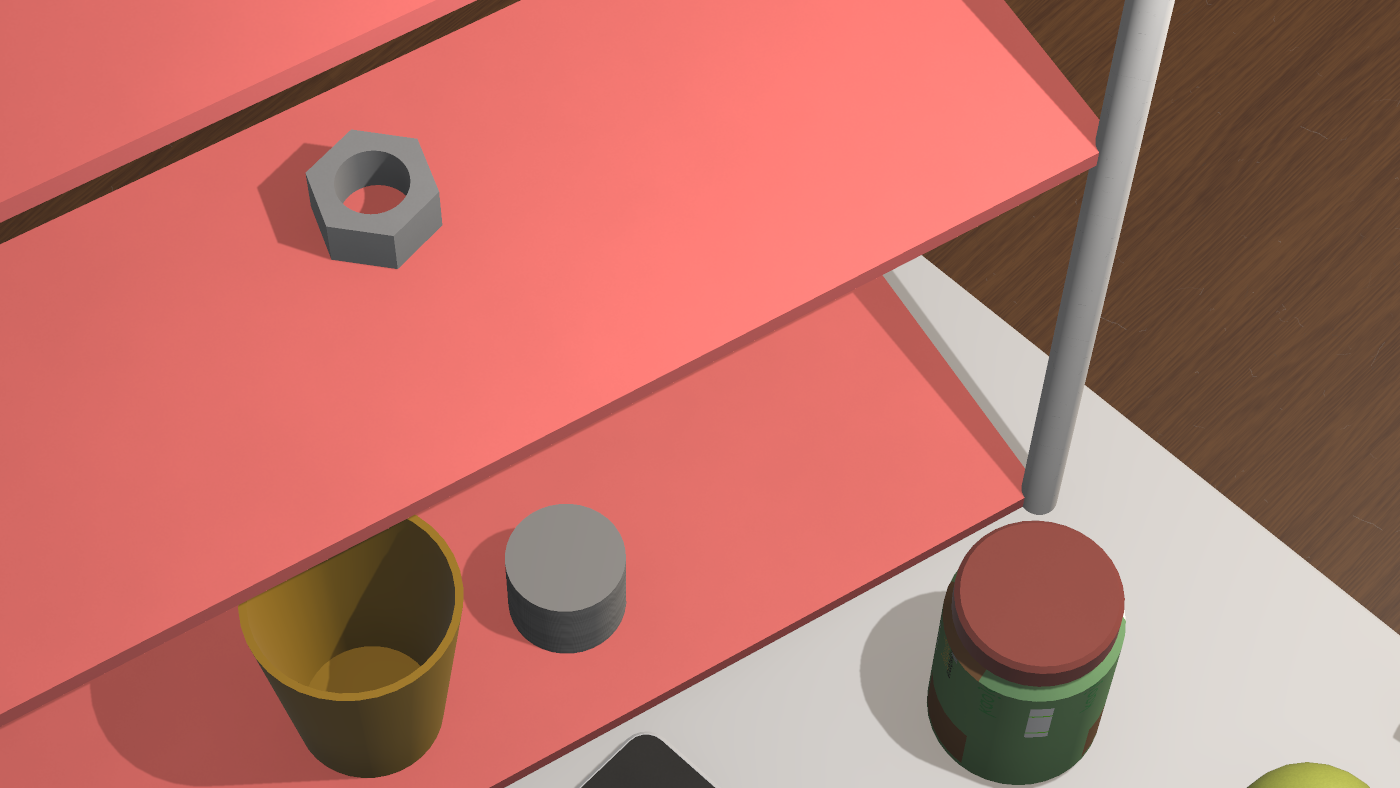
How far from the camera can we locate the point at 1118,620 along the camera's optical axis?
117.9 cm

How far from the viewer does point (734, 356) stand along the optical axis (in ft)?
4.400

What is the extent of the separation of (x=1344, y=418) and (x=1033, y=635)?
91.2 centimetres

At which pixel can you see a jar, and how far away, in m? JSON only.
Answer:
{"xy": [1026, 652], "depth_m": 1.171}

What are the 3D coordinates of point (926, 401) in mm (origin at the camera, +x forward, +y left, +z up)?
(1332, -93, -3)

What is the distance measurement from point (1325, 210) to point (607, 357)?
45.39 inches

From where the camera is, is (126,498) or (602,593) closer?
(126,498)

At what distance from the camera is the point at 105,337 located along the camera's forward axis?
1.055 m

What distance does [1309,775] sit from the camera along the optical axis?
120.2 centimetres

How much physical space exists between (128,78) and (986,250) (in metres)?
1.332

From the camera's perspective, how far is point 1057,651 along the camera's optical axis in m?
1.171

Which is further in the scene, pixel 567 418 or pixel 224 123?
pixel 224 123

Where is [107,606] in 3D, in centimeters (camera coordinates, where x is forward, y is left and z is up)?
(100.7, 18.3, -6.6)

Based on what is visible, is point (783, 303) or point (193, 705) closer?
point (783, 303)

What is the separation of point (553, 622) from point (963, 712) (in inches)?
6.34

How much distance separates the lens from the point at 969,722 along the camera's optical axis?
1219 mm

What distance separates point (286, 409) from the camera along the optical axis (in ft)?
3.420

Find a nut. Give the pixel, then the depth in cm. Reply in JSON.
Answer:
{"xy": [363, 170], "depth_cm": 107.7}

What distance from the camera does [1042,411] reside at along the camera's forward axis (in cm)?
125.0
